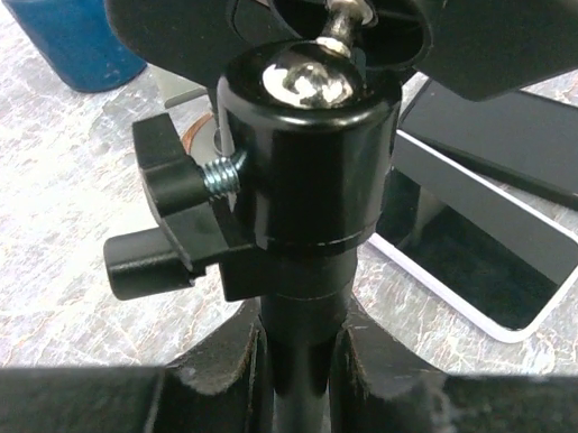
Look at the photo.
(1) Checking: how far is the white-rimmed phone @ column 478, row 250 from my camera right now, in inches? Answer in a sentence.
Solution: The estimated depth of the white-rimmed phone @ column 478, row 250 from the camera is 9.3 in.
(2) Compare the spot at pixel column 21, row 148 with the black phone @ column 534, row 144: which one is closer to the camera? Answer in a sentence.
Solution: Of the spot at pixel column 21, row 148 and the black phone @ column 534, row 144, the shallower in depth is the black phone @ column 534, row 144.
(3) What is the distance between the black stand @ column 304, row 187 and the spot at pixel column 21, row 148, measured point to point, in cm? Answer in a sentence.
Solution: Going straight from the black stand @ column 304, row 187 to the spot at pixel column 21, row 148 covers 36.3 cm.
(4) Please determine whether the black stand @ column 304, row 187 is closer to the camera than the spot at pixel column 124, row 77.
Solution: Yes
